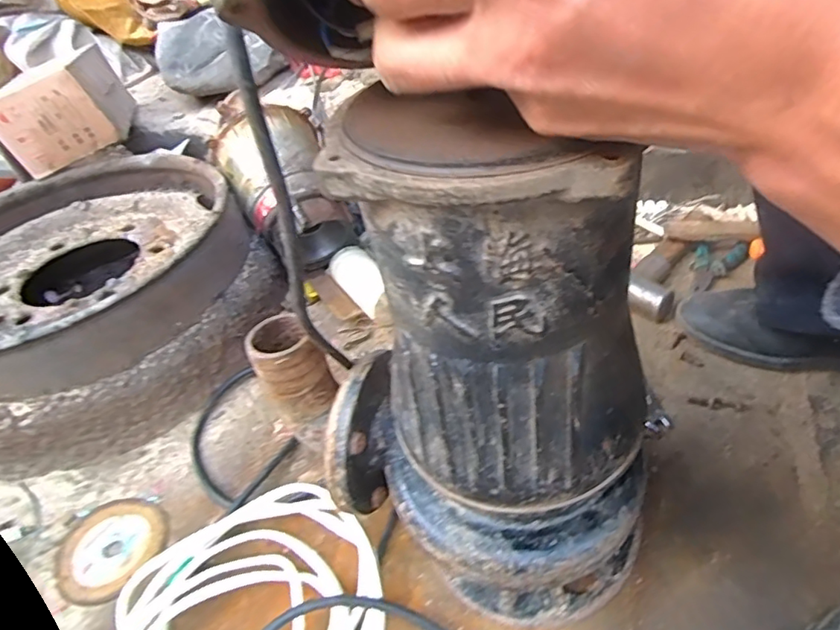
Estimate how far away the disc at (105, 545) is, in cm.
49.1
